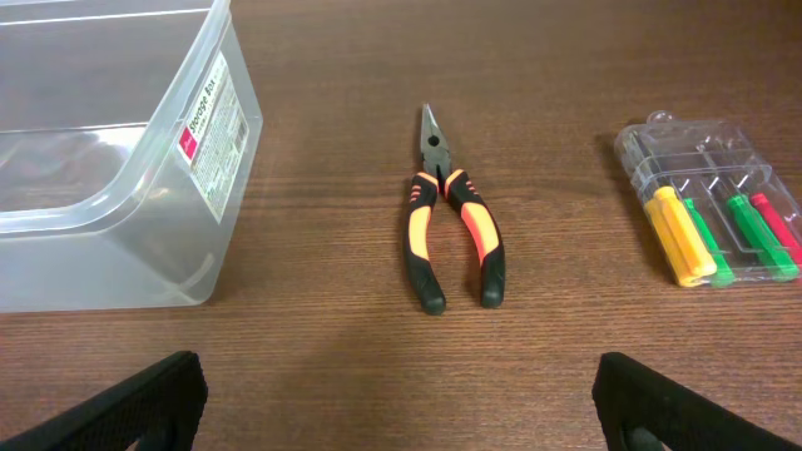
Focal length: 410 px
[request] Check whether the pliers sits less than 430 millimetres away from the jaw tips. True or false?
[reply] true
[request] What tool-frame translation puts the tip on the white label (mm)? Just the number. Use signs: + is right and up and forward.
[reply] (-103, 21, 151)
[request] Looking at the image, is the container seen at (719, 204) situated on the gripper's left or right?
[reply] right
[request] Tell me the along-axis distance from the gripper's tips to the container seen at (719, 204). Answer in mm. Just the number.
[reply] 154
